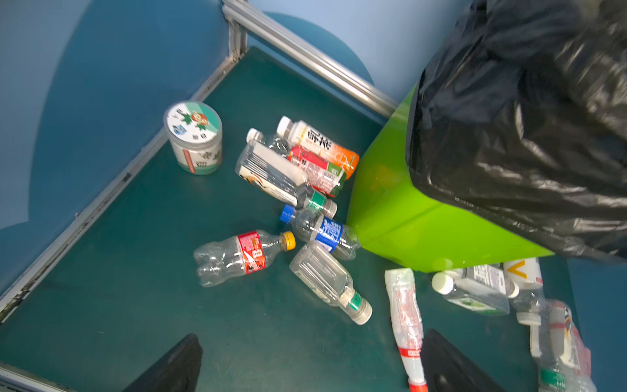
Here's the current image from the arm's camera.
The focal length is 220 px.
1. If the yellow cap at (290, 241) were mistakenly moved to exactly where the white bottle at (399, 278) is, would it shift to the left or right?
Right
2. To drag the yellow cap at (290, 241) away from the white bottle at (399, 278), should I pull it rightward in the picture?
No
